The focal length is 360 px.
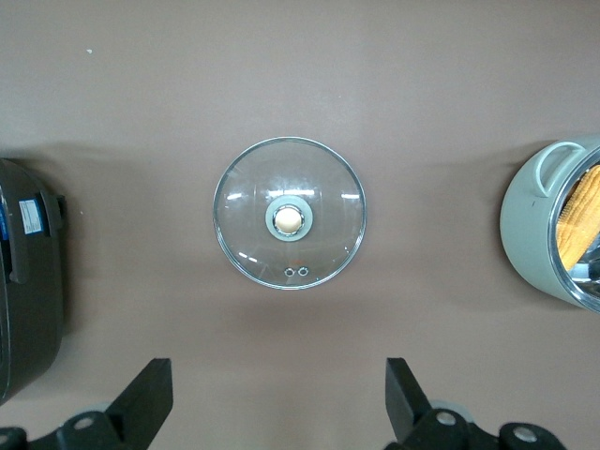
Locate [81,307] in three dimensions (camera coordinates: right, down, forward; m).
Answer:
(-0.367, 0.129, 0.596)

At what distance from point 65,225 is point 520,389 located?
0.798 m

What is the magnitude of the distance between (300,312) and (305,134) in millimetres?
283

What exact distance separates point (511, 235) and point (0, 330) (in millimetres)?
689

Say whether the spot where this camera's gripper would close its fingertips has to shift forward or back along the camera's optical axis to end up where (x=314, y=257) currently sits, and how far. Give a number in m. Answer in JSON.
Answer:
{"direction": "forward", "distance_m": 0.415}

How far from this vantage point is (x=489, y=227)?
570 mm

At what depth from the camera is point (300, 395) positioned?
61.4 cm

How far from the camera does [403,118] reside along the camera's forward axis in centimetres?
54.9

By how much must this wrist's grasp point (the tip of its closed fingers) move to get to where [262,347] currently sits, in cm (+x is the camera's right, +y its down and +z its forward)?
(-5.8, 13.4, 43.8)

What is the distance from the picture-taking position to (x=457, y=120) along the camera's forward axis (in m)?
0.548

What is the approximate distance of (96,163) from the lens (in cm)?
56.2

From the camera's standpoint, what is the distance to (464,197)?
0.564m

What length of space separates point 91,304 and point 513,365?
2.325 feet

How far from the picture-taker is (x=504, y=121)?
1.796 ft

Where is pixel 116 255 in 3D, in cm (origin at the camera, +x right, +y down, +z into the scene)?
(-30.0, 4.3, 58.3)

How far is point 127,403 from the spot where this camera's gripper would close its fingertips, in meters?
0.068

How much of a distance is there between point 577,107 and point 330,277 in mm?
453

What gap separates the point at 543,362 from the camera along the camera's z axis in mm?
601

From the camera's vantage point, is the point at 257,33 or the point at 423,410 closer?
the point at 423,410

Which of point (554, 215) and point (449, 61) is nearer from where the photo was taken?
point (554, 215)

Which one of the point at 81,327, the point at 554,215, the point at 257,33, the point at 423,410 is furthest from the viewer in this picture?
the point at 81,327

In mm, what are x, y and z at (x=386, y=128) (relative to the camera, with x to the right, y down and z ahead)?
(127, -152, 551)

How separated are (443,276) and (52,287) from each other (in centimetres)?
59.7

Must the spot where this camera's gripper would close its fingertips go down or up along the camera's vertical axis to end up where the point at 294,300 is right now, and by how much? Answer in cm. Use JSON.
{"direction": "down", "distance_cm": 5.4}

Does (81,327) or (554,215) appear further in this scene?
(81,327)

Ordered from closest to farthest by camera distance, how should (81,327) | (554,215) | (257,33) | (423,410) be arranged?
(423,410) < (554,215) < (257,33) < (81,327)

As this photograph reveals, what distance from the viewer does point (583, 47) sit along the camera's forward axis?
532 millimetres
